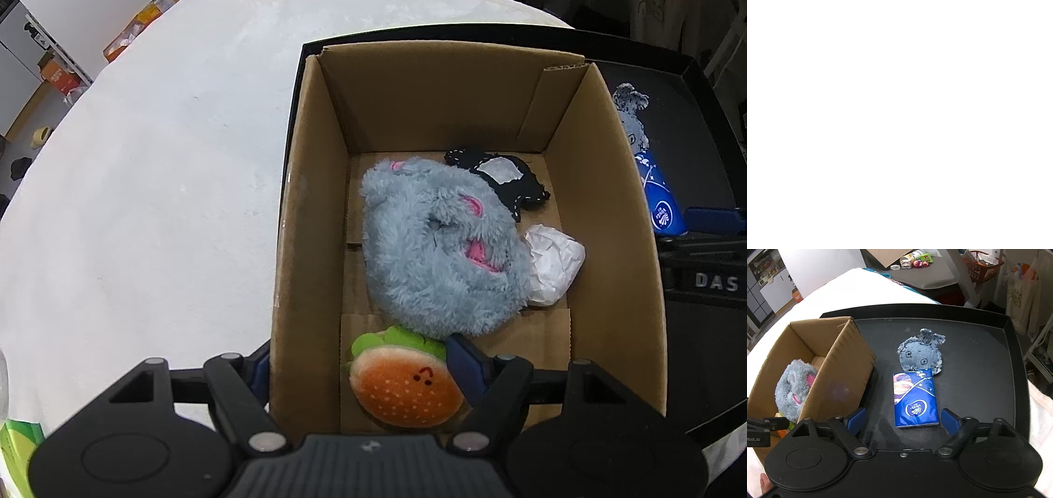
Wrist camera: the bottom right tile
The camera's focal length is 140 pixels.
The blue tissue pack at pixel column 915, row 398 width?
Answer:
about 5.0 centimeters
Compute the real length of the blue tissue pack at pixel column 915, row 398.
Answer:
about 7.0 centimeters
What's the camera depth reading for the black tray at pixel column 995, row 344?
Answer:
about 20.6 centimeters
Let me know the depth of the box at pixel column 846, row 371.
Answer:
about 14.5 centimeters
How far apart are the box at pixel column 846, row 371 and the blue tissue pack at pixel column 915, row 398 in real space, point to point?
Answer:
about 8.3 centimeters
